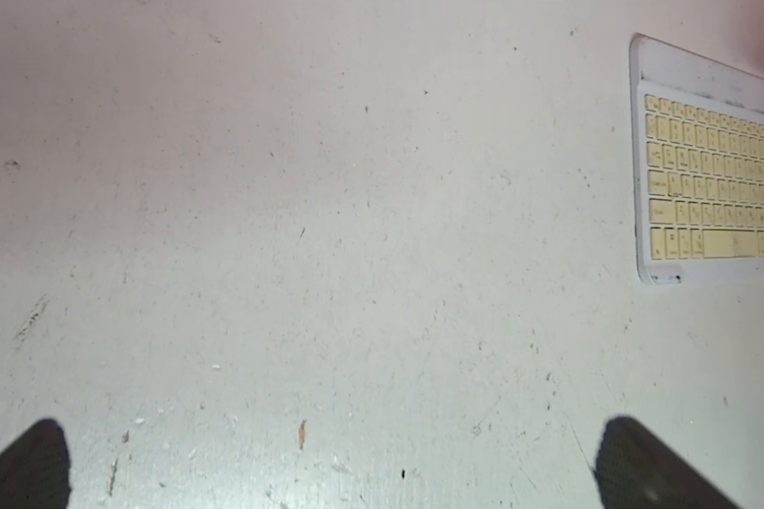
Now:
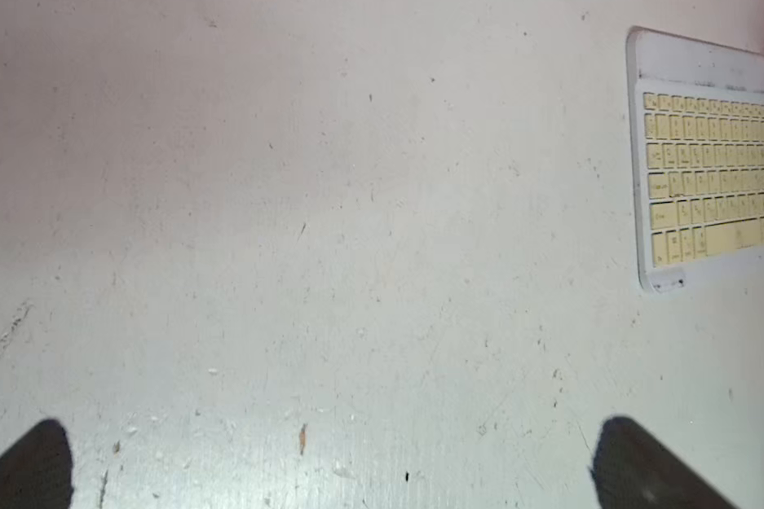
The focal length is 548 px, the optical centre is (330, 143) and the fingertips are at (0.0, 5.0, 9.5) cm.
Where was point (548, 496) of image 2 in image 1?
[542, 497]
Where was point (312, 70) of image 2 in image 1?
[311, 83]
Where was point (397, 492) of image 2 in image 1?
[393, 489]
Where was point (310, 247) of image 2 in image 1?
[309, 250]
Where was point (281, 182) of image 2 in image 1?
[281, 188]
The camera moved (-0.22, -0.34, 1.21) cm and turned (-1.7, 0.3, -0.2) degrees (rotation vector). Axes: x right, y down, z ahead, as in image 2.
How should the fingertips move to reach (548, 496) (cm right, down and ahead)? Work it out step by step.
Match in image 1: (542, 497)
Lens distortion: small
Without the rotation = (542, 497) rotated by (1.7, -0.3, 0.2) degrees = (534, 474)
Disparity in y = 474 - 496 = -22 px
Pixels from centre = 474 - 143 = 331 px
Depth = (focal length × move down - pixels from centre × move ahead) / disparity = (548 × (-0.34) - 331 × 1.21) / (-22) = (-186.32 - 400.51) / (-22) = -586.83 / (-22) = 26.7 cm
Right of the camera ≈ 10.6 cm
Down from the camera ≈ 16.2 cm
From the fingertips = (right, down, depth) - fingertips = (10.6, 16.2, 26.7) - (0.0, 5.0, 9.5) = (10.6, 11.2, 17.2) cm
Between the fingers? no
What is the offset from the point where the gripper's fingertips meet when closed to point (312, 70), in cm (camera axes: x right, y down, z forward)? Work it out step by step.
Match in image 1: (311, 83)
Lens distortion: small
Without the rotation = (311, 83) rotated by (1.7, -0.3, 0.2) degrees = (308, 66)
Disparity in x = 308 - 312 = -4 px, too small to triangulate
Depth by eye ≈ 21.1 cm
Right of the camera ≈ -0.7 cm
Down from the camera ≈ -2.6 cm
From the fingertips = (right, down, depth) - fingertips = (-0.7, -2.6, 21.1) - (0.0, 5.0, 9.5) = (-0.7, -7.6, 11.6) cm
Between the fingers? no
